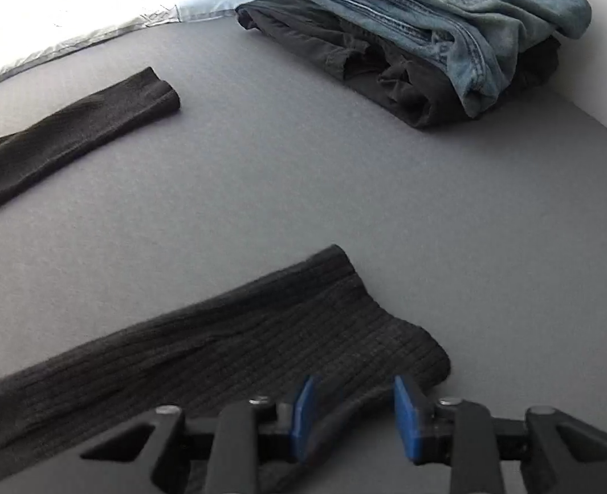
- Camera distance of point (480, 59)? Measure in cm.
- The depth is 31 centimetres.
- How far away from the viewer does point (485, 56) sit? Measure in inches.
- Point (485, 56) sits about 12 inches away.
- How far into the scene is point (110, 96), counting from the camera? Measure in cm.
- 38 centimetres from the camera.
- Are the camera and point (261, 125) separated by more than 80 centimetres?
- no
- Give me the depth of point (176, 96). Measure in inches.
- 14 inches, roughly.
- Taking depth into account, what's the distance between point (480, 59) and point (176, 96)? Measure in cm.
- It comes to 27 centimetres.
